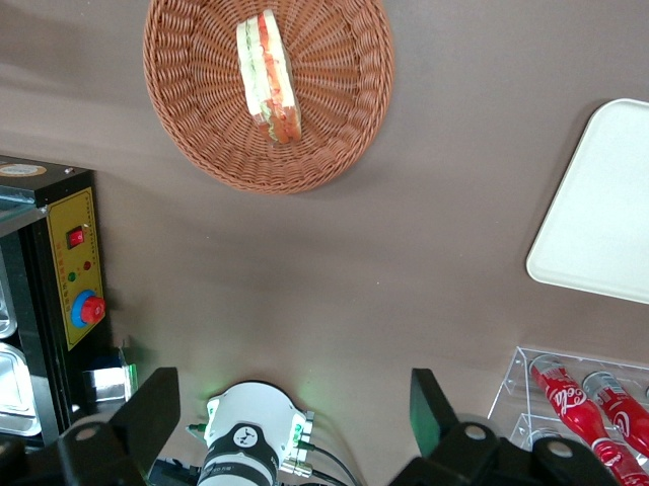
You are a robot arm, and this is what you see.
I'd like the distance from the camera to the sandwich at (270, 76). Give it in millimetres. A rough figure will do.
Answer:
422 mm
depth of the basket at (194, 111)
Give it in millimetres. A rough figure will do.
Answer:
522 mm
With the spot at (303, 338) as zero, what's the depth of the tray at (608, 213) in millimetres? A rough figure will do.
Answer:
-131 mm
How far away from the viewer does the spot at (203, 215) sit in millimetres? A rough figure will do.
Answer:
603 mm
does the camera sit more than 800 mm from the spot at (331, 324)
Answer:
no
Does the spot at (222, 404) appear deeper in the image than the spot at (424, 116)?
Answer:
yes
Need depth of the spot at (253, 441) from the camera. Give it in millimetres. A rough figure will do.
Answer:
612 mm
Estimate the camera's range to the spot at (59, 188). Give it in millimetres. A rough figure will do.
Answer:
517 mm
